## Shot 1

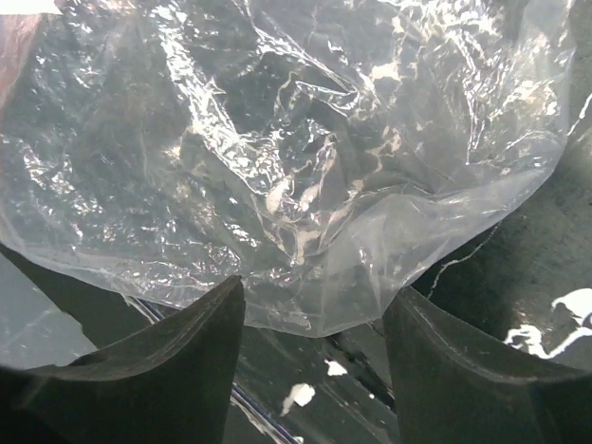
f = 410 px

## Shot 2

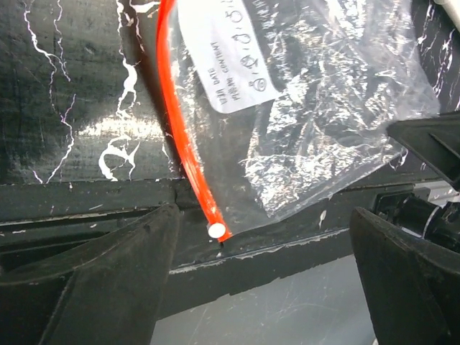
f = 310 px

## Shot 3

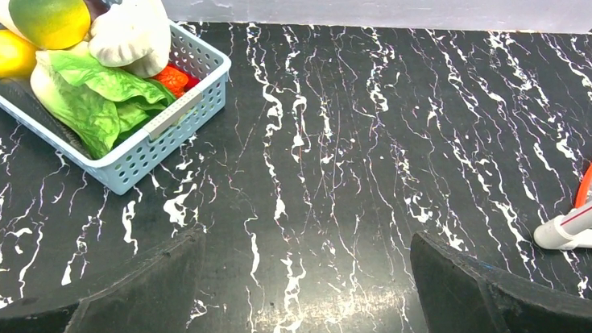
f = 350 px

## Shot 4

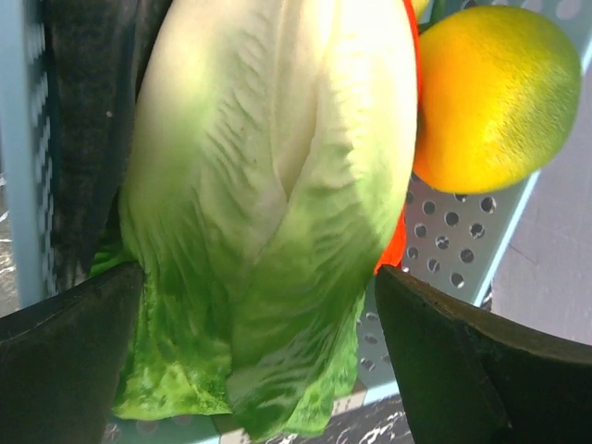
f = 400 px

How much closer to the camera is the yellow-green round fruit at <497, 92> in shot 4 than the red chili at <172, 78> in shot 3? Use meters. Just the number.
0.308
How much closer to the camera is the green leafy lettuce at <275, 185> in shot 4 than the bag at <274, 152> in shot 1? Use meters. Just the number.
0.109
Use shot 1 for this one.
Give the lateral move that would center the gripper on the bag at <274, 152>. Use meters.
0.019 left
